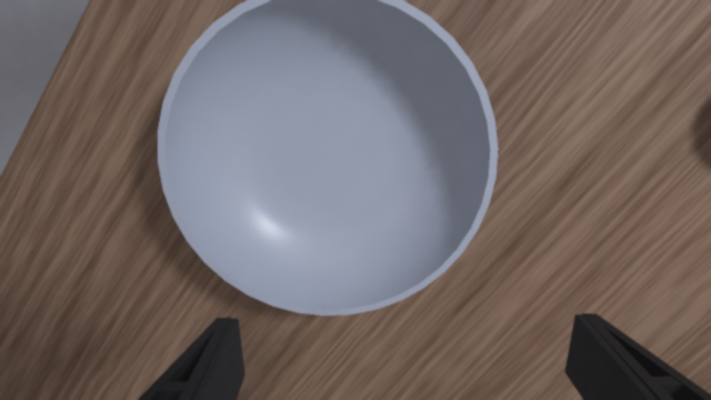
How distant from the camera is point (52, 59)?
954mm

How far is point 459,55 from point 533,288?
0.134m

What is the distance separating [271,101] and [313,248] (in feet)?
0.233

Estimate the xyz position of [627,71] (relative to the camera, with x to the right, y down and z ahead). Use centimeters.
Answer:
(12.2, -5.8, 18.8)

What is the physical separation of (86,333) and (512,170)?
0.238 meters

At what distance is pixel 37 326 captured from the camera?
22.2 cm

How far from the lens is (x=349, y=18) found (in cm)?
16.1

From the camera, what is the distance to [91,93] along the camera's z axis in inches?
7.33

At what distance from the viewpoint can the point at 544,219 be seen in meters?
0.209

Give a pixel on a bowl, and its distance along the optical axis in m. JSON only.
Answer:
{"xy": [327, 151], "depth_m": 0.192}

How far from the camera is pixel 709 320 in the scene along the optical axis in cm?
22.9

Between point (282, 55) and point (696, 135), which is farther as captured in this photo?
point (696, 135)

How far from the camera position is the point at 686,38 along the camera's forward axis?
184 millimetres

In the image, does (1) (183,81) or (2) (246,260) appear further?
(2) (246,260)

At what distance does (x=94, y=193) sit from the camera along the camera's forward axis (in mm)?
200

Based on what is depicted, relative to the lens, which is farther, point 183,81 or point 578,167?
point 578,167

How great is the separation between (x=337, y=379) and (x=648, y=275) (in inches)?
6.97

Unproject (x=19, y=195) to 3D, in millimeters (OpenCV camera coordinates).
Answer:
(-161, -2, 200)
